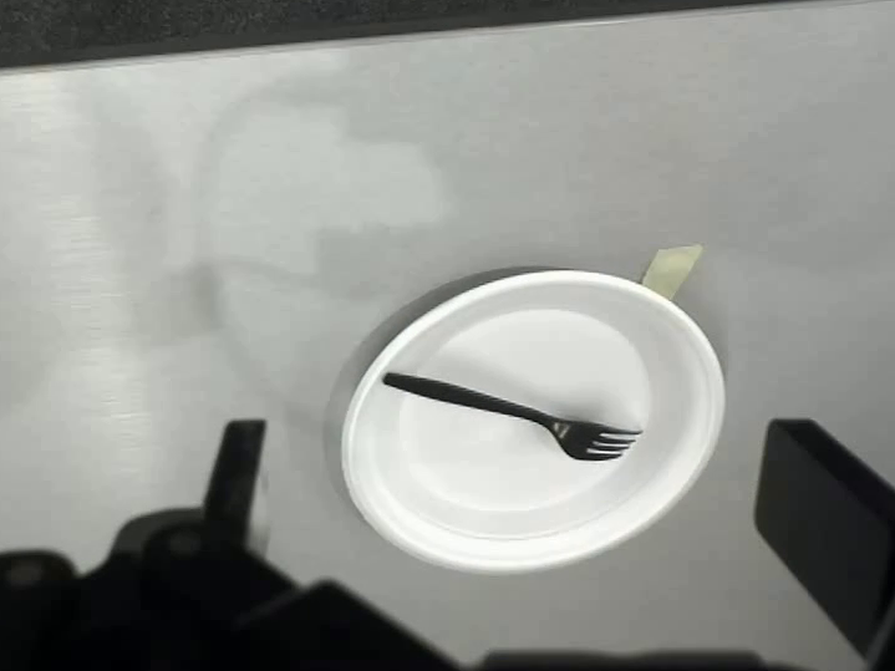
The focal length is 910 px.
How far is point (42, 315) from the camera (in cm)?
50.8
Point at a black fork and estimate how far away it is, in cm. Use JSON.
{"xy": [481, 401], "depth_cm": 52.8}
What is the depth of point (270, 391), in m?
0.543
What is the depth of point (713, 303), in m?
0.528
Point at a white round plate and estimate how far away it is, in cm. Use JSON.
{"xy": [506, 550], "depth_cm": 59.5}
